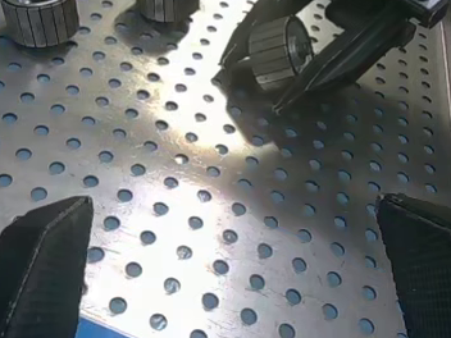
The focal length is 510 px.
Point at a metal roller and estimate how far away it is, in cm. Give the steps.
Pixel: (40, 5)
Edges: (6, 16), (76, 4)
Size in the image = sqrt((76 - 6)^2 + (16 - 4)^2) = 71 px
Actual size ≈ 3.4 cm
Distance from the camera = focal length * actual size / size in the image = 510 * 3.4 / 71 = 24.4 cm
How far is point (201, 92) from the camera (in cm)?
26.0
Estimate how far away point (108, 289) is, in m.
0.18
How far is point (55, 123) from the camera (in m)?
0.23
